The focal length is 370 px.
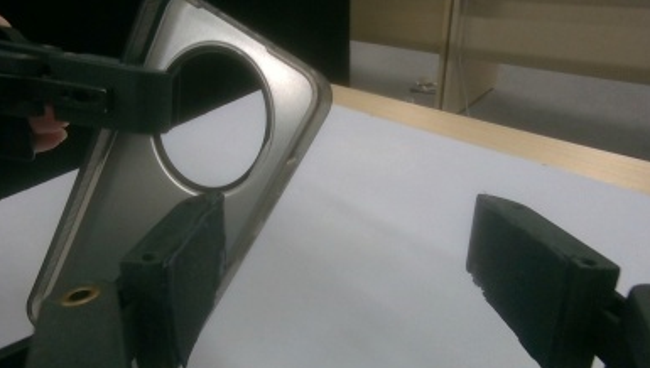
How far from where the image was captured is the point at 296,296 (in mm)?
244

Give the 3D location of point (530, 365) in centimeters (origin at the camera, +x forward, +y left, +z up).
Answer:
(19.5, -10.9, -9.6)

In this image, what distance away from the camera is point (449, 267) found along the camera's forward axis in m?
0.254

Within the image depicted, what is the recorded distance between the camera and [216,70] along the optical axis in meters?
1.038

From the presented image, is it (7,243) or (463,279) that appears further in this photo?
(7,243)

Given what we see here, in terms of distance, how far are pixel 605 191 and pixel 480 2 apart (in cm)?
141.6

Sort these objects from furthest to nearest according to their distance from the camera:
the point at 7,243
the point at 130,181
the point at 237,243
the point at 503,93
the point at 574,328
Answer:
the point at 503,93, the point at 7,243, the point at 130,181, the point at 237,243, the point at 574,328

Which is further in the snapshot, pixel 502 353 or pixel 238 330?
pixel 238 330

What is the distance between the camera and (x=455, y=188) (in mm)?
327

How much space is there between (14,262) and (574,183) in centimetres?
47.0

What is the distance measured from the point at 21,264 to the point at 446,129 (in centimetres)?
45.1

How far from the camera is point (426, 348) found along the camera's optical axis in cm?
20.7

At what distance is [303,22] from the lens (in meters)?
1.300

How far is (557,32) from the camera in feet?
4.461

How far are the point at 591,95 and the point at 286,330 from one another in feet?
7.540

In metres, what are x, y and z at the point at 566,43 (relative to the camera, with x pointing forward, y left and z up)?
(1.361, -0.878, 0.513)

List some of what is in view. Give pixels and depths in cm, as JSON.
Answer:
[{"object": "case", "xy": [127, 189], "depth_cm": 15.3}]

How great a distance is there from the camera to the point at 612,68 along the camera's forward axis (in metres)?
1.312
